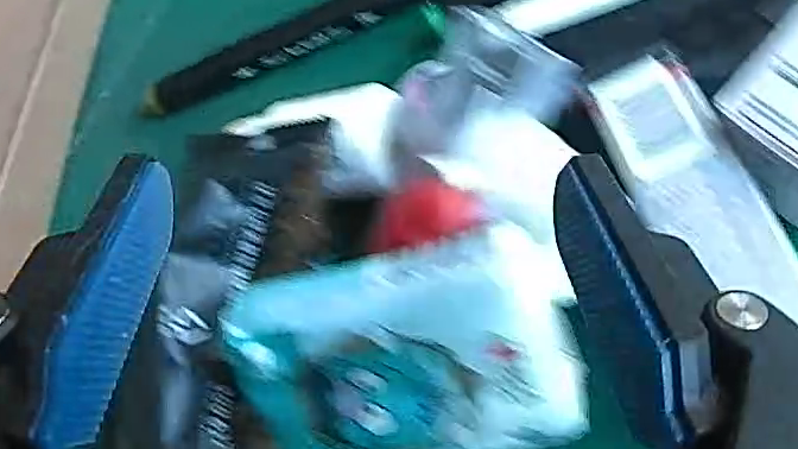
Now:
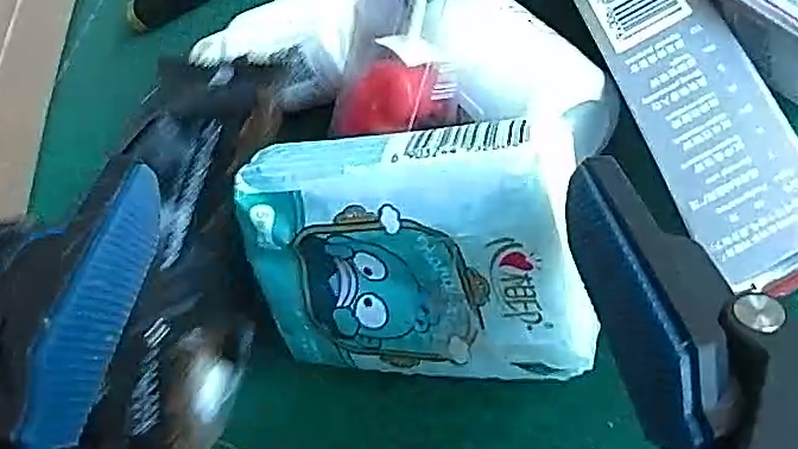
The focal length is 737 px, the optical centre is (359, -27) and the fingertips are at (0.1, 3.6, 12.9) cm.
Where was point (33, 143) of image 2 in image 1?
[46, 211]
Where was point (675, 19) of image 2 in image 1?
[693, 152]
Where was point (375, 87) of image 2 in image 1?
[415, 202]
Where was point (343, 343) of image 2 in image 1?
out of view
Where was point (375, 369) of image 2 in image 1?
out of view
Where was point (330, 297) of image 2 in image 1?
[334, 413]
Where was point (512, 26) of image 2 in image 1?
[540, 146]
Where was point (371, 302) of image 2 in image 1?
[372, 410]
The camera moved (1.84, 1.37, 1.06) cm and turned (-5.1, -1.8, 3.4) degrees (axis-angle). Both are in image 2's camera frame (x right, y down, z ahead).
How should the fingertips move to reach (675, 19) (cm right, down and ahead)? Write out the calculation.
Match in image 1: (693, 152)
Lens distortion: too large to triangulate
Depth by eye ≈ 14.9 cm
Right of the camera ≈ 6.8 cm
Down from the camera ≈ 1.0 cm
Offset = (right, down, depth) - fingertips = (6.8, 1.0, 14.9) - (0.1, 3.6, 12.9) = (6.7, -2.6, 2.0) cm
Between the fingers? no
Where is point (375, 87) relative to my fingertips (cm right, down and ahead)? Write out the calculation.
Match in image 1: (415, 202)
Lens distortion: small
Corrected for the turn = (415, 202) rotated by (5.1, 1.8, -3.4) degrees = (448, 128)
Parallax in x = 448 - 375 = 73 px
Pixels from centre = 448 - 359 = 89 px
Depth = (focal length * move right - pixels from centre * move ahead) / parallax = (737 * 1.84 - 89 * 1.06) / 73 = (1356.08 - 94.34) / 73 = 1261.74 / 73 = 17.3 cm
Right of the camera = (x - centre x) * depth / focal length = (375 - 359) * 17.3 / 737 = 0.4 cm
Down from the camera = (y - centre y) * depth / focal length = (87 - (-27)) * 17.3 / 737 = 2.7 cm
Offset = (right, down, depth) - fingertips = (0.4, 2.7, 17.3) - (0.1, 3.6, 12.9) = (0.3, -0.9, 4.4) cm
Between the fingers? no
